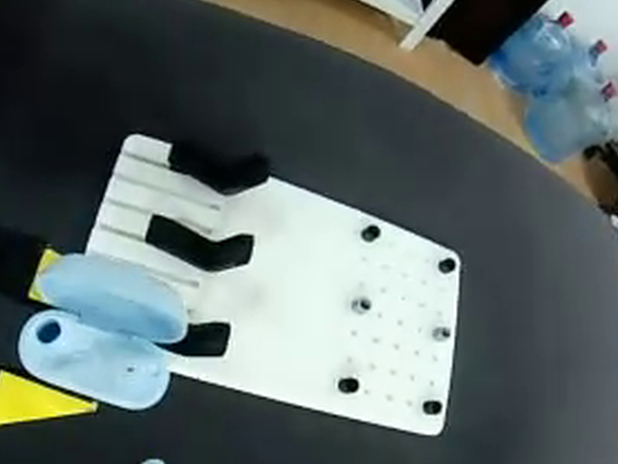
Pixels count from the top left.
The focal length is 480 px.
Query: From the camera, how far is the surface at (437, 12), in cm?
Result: The surface at (437, 12) sits about 159 cm away.
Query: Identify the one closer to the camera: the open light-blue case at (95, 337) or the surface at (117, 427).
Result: Closer: the open light-blue case at (95, 337)
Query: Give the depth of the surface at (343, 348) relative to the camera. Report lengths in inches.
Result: Estimated at 13 in.
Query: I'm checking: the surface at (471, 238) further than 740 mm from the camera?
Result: No
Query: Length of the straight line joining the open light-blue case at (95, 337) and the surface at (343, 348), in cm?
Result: Just about 23 cm.
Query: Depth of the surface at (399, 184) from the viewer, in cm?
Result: The depth is 42 cm.
